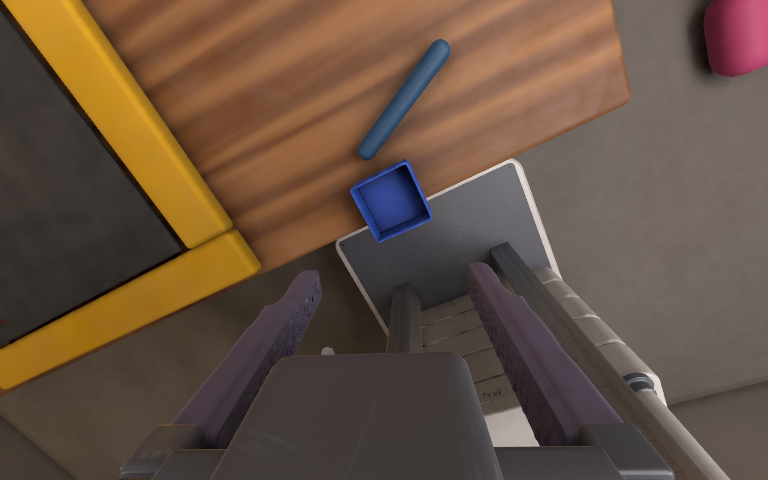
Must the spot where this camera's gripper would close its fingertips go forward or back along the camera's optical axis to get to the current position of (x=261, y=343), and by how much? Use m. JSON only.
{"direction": "back", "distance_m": 0.062}

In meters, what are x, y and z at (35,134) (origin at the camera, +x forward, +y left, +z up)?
(0.293, 0.340, 0.103)

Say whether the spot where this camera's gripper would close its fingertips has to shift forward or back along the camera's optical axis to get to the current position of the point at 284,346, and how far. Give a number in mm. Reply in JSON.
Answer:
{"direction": "back", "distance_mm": 52}

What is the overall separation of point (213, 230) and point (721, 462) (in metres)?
1.717

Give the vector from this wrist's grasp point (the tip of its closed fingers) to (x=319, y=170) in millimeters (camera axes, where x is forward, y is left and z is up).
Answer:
(139, 71, 93)

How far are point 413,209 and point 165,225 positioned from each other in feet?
0.924

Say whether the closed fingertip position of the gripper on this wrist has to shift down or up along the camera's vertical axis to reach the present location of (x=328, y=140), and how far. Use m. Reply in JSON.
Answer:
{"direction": "up", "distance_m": 0.120}

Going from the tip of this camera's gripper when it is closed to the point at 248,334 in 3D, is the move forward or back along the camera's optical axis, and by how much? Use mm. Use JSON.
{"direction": "back", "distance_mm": 56}

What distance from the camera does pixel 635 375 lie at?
0.477 metres

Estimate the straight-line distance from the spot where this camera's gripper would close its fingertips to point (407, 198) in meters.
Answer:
0.147

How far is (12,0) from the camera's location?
0.835ft

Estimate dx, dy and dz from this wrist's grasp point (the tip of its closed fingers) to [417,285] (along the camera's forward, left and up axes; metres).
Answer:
(0.738, -0.096, -0.114)

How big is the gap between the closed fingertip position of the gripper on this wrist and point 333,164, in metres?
0.177

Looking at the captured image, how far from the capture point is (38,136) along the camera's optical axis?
29.4 centimetres

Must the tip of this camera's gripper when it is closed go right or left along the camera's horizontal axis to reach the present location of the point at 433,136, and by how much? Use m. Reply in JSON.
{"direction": "right", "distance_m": 0.042}

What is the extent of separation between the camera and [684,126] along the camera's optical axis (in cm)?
89.4

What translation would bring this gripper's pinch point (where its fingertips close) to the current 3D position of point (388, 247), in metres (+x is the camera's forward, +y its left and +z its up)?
(0.702, -0.008, 0.001)

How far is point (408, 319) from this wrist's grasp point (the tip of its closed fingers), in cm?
58.6

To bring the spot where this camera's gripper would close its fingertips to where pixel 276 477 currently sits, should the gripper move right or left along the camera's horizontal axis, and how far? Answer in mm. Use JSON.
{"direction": "left", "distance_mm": 16}

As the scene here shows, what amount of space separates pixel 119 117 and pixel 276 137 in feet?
0.469
